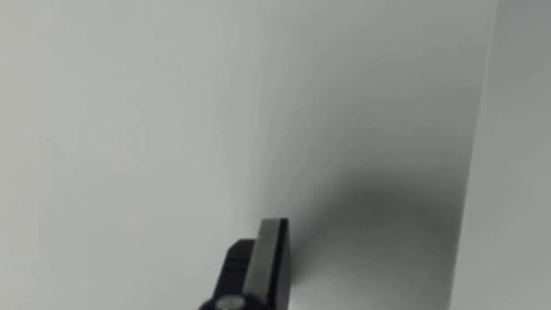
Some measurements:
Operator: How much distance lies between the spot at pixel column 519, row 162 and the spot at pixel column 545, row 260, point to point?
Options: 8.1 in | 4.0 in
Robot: 4.0 in
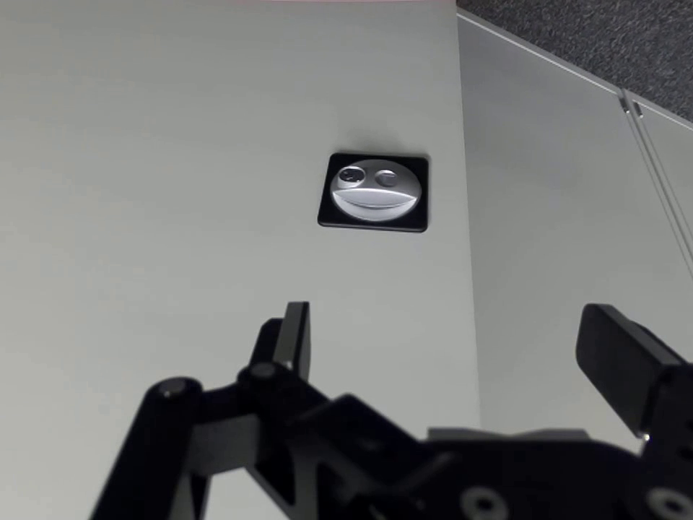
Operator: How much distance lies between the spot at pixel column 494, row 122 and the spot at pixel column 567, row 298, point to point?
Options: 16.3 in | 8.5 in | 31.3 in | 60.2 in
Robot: 16.3 in
